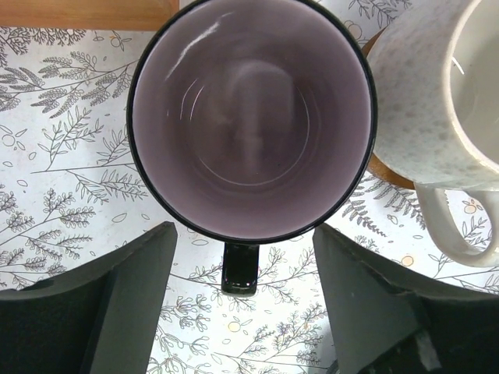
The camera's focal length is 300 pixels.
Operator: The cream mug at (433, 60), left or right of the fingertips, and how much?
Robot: Right: 6.8 cm
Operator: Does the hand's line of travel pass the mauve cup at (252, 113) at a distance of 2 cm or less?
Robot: No
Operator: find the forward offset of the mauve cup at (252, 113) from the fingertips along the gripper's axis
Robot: 4.5 cm
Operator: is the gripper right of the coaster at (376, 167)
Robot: No
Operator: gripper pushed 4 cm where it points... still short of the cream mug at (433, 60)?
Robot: No
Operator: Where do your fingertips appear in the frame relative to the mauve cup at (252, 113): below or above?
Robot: Below
